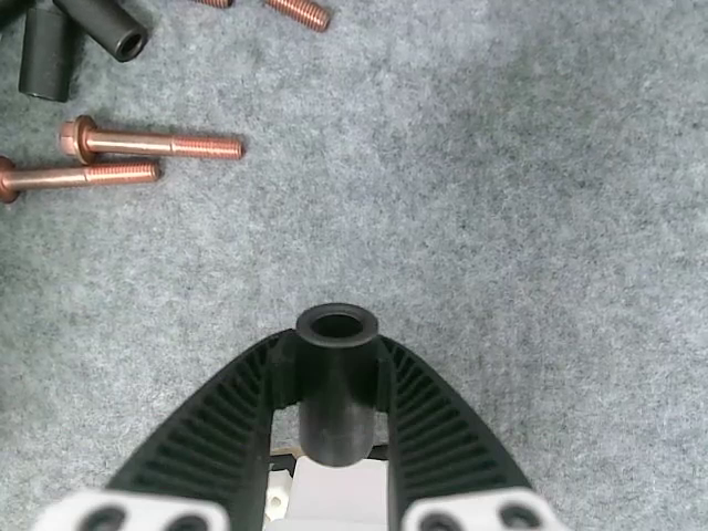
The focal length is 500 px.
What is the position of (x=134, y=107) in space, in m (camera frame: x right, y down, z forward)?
(-0.103, -0.071, 0.224)

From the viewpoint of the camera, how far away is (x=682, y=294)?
0.242m

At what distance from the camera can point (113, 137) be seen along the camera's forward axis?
21.5 centimetres

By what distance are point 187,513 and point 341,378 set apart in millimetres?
49

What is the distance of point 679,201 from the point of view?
234mm

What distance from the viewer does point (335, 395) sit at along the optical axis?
12.0cm

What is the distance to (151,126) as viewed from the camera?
8.87 inches

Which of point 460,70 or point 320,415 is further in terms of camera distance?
point 460,70

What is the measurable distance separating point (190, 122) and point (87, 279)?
89mm

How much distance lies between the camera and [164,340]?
243 mm

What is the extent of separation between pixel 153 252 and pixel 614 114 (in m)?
0.221

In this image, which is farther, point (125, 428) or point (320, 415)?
point (125, 428)

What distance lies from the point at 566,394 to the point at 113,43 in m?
0.260

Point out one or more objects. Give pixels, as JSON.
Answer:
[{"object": "black sleeve", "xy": [334, 333]}]

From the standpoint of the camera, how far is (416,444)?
0.302 ft

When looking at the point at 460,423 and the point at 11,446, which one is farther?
the point at 11,446

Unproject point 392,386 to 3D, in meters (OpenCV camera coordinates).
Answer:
(0.006, 0.027, 0.111)

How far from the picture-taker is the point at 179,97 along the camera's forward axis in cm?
22.3
